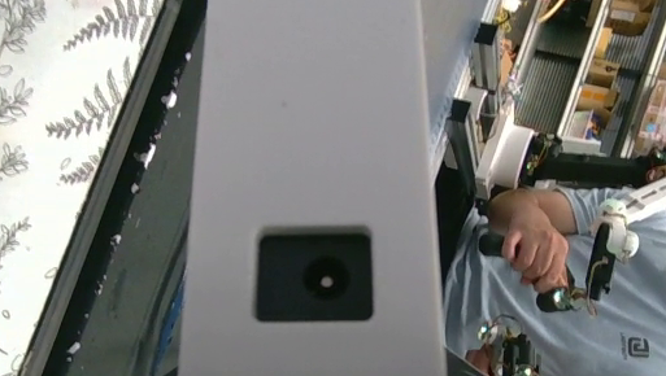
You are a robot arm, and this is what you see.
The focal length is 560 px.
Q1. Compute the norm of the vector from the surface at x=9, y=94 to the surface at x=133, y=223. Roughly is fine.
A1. 8cm

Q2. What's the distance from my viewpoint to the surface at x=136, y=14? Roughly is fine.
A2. 22cm

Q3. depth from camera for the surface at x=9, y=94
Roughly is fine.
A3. 18cm

